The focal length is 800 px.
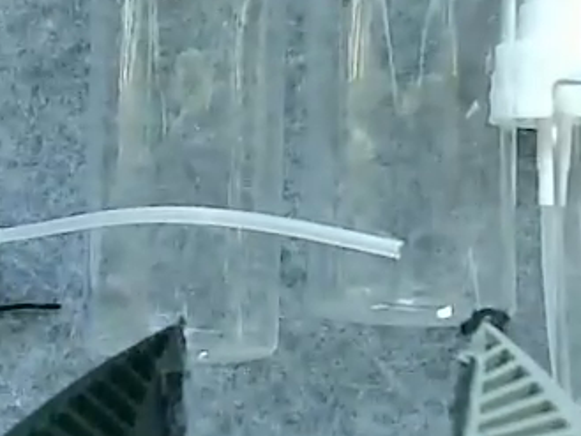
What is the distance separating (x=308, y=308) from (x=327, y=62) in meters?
0.058

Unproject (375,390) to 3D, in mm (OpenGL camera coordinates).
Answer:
(20, -40, -189)

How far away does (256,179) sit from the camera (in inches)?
7.53

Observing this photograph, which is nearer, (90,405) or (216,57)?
(90,405)

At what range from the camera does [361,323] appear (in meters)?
0.189

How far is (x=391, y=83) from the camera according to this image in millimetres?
189

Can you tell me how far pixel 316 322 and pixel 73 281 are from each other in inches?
2.41

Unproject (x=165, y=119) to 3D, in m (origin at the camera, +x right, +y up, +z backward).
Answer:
(-0.031, 0.024, -0.193)

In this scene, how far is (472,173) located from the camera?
18.8 centimetres

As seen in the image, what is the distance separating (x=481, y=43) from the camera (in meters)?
0.188

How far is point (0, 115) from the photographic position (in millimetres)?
197

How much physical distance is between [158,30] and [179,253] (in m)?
0.055

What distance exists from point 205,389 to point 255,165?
0.056m

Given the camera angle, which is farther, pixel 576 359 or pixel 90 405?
pixel 576 359

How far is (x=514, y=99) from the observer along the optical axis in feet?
0.570

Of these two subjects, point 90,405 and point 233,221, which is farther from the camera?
point 233,221

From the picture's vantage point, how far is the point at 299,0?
0.626 ft

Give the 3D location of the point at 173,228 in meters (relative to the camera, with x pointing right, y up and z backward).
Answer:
(-0.028, -0.003, -0.193)

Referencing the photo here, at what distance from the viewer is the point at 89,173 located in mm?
194

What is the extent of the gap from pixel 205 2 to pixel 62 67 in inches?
1.54

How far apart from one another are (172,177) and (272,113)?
1.13 inches
